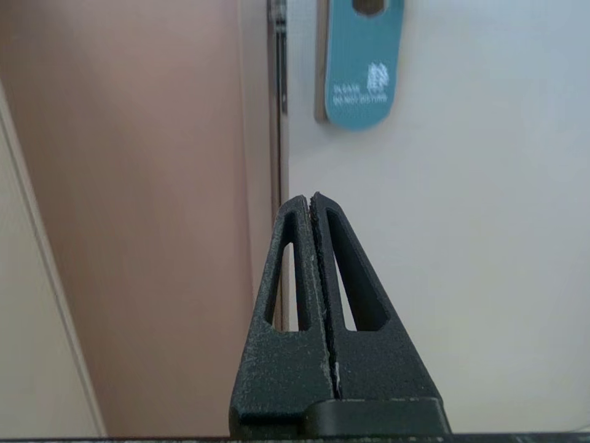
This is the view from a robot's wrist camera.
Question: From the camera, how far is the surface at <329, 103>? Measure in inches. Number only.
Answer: 16.9

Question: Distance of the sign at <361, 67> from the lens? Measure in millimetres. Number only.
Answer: 428

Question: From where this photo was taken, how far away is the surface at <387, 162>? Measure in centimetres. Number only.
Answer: 56.3

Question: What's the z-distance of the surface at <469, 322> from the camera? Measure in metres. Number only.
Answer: 0.742

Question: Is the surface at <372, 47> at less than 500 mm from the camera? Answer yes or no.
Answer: yes

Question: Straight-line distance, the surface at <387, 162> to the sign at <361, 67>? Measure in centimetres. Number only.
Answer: 16.8

